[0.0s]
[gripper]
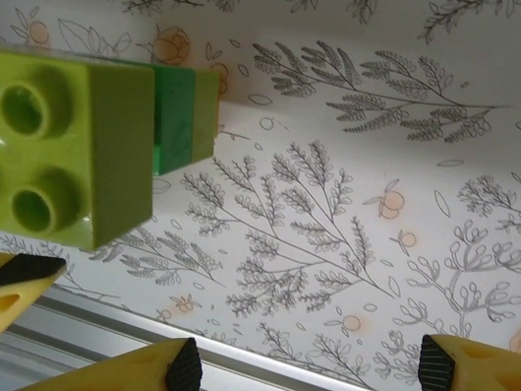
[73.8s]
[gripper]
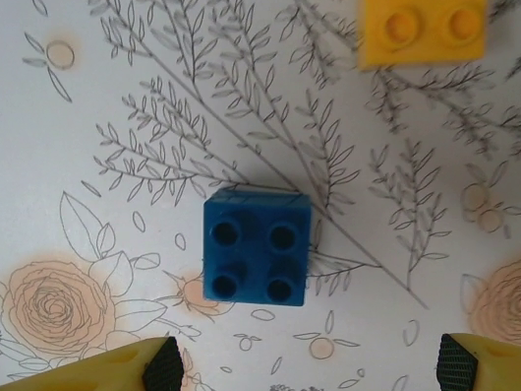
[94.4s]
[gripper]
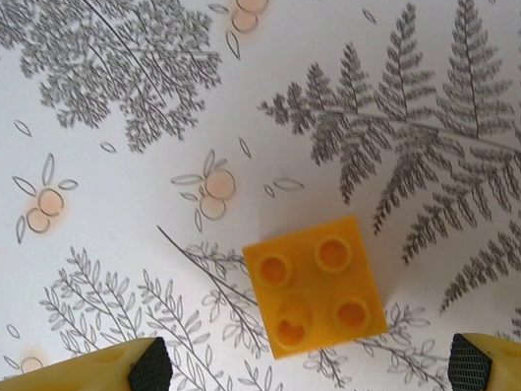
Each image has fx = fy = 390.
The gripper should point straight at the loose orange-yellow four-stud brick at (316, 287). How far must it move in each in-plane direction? Right: 2 millimetres, up: 11 millimetres.
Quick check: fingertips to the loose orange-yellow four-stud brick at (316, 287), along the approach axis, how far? 13 millimetres.
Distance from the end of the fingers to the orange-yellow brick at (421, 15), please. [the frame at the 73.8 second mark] 90 millimetres.
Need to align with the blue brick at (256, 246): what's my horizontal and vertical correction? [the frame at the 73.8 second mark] Left: 15 millimetres, up: 14 millimetres.
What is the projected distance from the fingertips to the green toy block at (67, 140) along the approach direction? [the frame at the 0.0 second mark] 20 millimetres.
